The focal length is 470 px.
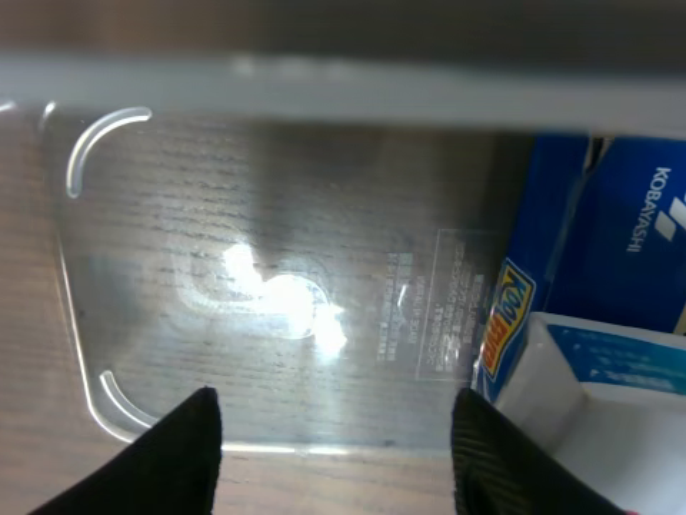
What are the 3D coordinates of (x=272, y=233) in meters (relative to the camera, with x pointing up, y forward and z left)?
(0.006, 0.122, 0.019)

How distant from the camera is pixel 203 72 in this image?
106 mm

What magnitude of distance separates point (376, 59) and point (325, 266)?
0.054m

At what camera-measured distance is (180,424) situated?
0.247 feet

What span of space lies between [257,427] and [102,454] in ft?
0.177

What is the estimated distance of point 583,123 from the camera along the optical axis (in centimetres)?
11.3

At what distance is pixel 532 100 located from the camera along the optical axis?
0.110m

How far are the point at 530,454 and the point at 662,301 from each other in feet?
0.198

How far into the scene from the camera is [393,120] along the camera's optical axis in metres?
0.112

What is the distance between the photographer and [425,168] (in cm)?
11.6

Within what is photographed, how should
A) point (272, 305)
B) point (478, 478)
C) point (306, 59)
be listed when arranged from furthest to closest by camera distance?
point (272, 305) > point (306, 59) > point (478, 478)

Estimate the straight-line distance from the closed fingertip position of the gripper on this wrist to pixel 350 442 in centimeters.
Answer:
6.3

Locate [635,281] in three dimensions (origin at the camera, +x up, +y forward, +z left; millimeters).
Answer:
(-5, 103, -64)

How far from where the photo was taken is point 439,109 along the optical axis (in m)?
0.111

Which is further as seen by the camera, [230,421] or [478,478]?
[230,421]

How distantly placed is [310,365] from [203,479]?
0.059 meters

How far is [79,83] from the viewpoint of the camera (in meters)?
0.106

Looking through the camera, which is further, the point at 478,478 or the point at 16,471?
the point at 16,471

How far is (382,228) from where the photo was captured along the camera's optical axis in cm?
12.2

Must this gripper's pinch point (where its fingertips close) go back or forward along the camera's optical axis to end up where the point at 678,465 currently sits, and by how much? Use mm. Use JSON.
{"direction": "back", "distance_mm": 18}

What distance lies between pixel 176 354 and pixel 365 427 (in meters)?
0.063

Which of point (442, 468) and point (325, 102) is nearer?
point (325, 102)

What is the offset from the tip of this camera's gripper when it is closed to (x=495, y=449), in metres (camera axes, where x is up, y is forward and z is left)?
(0.005, -0.024, -0.025)

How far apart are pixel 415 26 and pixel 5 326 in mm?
138

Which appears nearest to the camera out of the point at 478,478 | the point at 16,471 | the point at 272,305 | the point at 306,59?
the point at 478,478

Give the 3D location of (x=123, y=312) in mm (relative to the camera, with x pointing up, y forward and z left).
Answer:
(-16, 131, 63)

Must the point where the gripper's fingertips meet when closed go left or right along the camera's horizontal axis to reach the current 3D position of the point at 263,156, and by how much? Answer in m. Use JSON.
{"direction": "left", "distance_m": 0.018}
